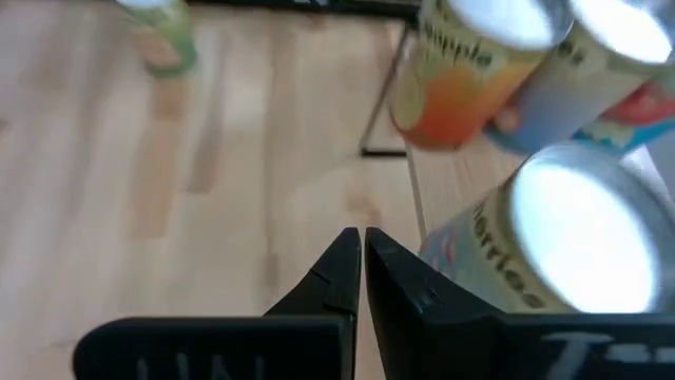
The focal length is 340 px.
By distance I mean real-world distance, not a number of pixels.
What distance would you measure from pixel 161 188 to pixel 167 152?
4.3 cm

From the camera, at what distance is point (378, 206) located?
0.379m

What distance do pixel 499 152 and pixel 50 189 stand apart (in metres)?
0.412

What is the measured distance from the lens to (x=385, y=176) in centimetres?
39.6

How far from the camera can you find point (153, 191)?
35.2 cm

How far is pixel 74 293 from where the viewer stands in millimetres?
303

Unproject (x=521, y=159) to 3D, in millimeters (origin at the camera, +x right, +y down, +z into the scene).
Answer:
(134, -22, 248)

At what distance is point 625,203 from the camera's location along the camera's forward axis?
120 millimetres

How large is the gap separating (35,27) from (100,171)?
0.741ft

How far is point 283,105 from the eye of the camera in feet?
1.374

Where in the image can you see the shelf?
(386, 90)

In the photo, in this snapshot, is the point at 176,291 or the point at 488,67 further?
the point at 176,291

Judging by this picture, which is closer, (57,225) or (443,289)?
(443,289)

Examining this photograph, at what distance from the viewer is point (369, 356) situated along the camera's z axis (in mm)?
315

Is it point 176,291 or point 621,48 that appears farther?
point 176,291

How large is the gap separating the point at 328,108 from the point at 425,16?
25.2 cm

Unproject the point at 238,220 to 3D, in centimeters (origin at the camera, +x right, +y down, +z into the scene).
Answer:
(-9.9, 3.1, 35.2)

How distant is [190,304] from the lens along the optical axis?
31.3 cm
